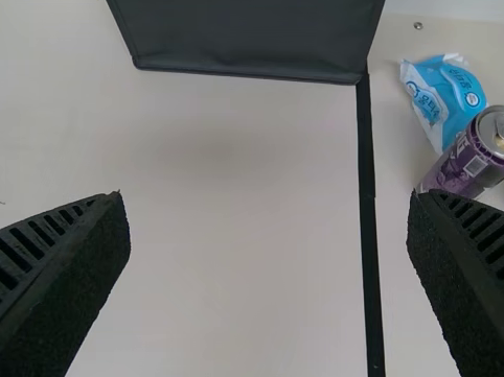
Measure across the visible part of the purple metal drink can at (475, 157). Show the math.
Actual size ≈ 5.3 cm
Edge pixels: (456, 138), (499, 181)
Apparent size = √((499 − 456)² + (181 − 138)²) = 61 px
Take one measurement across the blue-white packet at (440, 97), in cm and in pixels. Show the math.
Actual size ≈ 7.9 cm
Edge pixels: (415, 110), (477, 79)
Apparent size = √((477 − 415)² + (110 − 79)²) = 69 px
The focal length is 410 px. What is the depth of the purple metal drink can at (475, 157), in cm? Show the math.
Distance = focal length × actual size / apparent size = 410 × 5.3 / 61 = 35.6 cm
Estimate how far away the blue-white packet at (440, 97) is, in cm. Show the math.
Distance = focal length × actual size / apparent size = 410 × 7.9 / 69 = 46.9 cm
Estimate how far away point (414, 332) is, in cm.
41.4
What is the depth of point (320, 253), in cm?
44.1
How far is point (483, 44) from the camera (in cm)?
58.4
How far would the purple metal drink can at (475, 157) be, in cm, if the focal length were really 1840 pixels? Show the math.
Distance = focal length × actual size / apparent size = 1840 × 5.3 / 61 = 159.9 cm
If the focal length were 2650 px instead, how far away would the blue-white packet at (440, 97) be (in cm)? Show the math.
Distance = focal length × actual size / apparent size = 2650 × 7.9 / 69 = 303.4 cm
